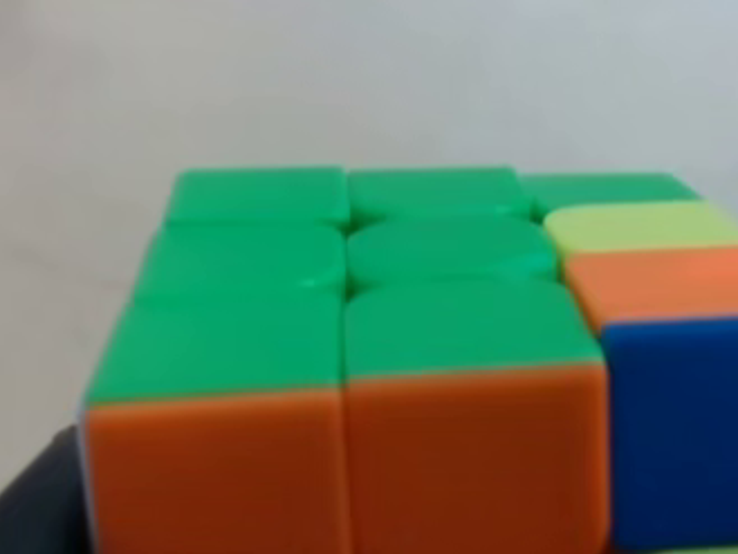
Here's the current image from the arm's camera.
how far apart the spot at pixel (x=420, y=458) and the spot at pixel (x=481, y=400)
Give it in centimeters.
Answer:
Around 0.6 centimeters
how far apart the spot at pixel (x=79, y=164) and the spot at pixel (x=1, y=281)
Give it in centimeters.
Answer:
Around 5.5 centimeters
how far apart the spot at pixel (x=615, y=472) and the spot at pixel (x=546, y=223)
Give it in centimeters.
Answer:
Around 3.2 centimeters
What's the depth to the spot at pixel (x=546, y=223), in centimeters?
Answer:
Around 12.2 centimeters
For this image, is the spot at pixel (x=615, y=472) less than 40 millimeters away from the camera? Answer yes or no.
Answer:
No
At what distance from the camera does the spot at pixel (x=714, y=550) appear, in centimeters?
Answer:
Around 9.9 centimeters
